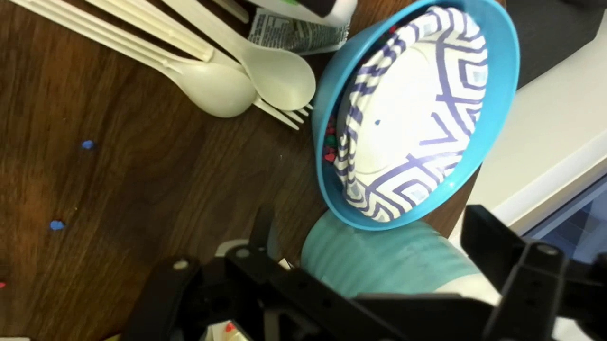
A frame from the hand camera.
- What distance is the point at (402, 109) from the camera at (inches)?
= 10.4
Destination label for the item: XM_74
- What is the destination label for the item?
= The destination label for the item is XM_74.
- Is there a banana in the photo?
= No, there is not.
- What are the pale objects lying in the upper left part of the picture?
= They are plastic utensils, including spoons and forks.
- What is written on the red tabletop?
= The tabletop is not red; it is dark brown with a wood grain, and no writing is visible on it.
